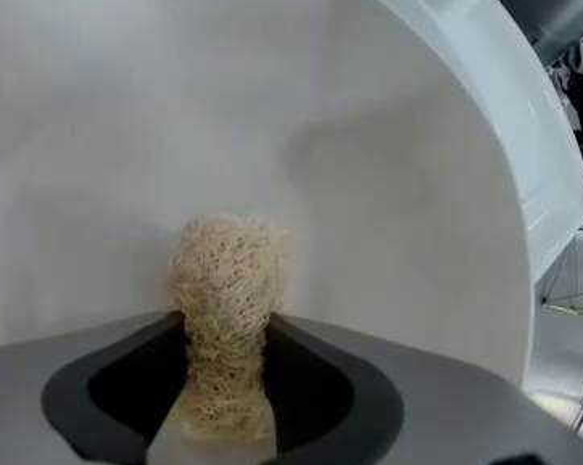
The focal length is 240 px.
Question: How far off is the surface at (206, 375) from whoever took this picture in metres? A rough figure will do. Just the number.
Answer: 0.09

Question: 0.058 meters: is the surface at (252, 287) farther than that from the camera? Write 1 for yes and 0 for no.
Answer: 1

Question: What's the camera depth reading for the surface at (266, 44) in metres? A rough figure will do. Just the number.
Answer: 0.12

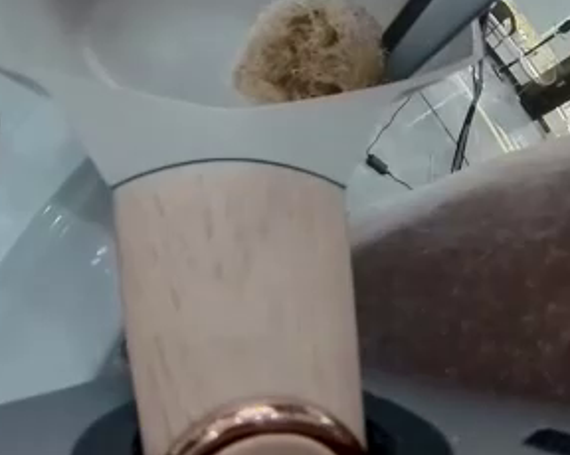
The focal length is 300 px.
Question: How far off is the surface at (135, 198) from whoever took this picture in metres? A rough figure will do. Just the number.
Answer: 0.06

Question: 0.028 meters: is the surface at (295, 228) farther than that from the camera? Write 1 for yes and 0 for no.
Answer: 1

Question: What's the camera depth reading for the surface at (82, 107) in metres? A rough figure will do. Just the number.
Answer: 0.06

